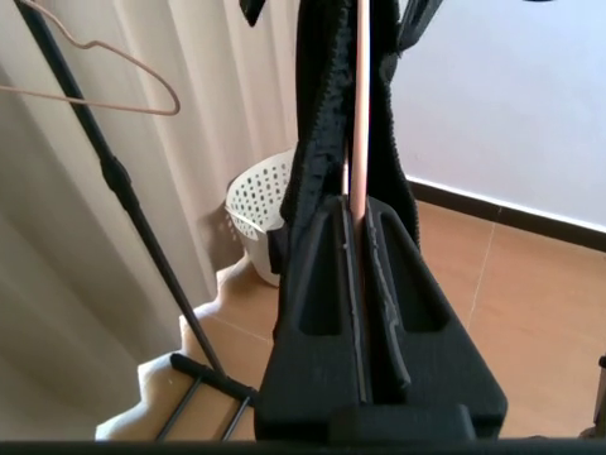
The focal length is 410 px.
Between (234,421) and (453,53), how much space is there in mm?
1271

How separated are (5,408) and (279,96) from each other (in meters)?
1.12

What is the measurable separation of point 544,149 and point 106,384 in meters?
1.48

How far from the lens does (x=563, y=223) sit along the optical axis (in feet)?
4.70

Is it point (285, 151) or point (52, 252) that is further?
point (285, 151)

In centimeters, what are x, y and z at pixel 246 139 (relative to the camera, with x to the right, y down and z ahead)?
(-17.8, -28.2, 133.6)

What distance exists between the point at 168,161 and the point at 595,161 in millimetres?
1269

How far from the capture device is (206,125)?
1141 mm

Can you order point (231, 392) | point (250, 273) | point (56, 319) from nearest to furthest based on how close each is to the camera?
point (56, 319) < point (231, 392) < point (250, 273)

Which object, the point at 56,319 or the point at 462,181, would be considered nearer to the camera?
the point at 56,319

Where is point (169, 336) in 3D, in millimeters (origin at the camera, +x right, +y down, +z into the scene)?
(-406, 336, 1283)

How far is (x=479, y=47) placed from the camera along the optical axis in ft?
3.87

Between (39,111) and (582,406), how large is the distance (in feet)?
4.85

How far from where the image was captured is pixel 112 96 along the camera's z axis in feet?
2.83

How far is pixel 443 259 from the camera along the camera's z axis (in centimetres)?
149.3

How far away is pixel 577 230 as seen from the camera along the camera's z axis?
142.9 centimetres

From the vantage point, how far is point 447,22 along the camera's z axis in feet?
3.85

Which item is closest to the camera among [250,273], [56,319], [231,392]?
[56,319]

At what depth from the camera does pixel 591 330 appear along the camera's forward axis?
125.0 centimetres

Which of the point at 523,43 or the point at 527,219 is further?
the point at 527,219

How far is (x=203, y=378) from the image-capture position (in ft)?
4.15

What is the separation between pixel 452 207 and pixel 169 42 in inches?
46.62

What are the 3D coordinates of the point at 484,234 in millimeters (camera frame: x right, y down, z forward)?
(704, 27, 1554)
